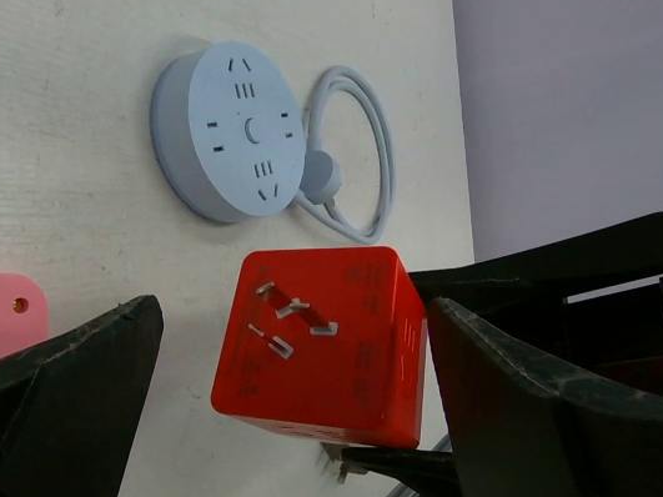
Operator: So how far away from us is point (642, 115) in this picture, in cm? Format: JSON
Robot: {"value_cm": 65.9}
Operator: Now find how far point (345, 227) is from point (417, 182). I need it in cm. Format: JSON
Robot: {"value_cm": 21.2}
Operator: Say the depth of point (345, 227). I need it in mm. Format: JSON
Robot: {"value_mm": 378}
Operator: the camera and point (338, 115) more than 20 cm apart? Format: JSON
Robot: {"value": true}
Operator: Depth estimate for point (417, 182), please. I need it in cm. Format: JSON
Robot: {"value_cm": 56.2}
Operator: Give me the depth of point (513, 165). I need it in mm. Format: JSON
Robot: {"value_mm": 742}
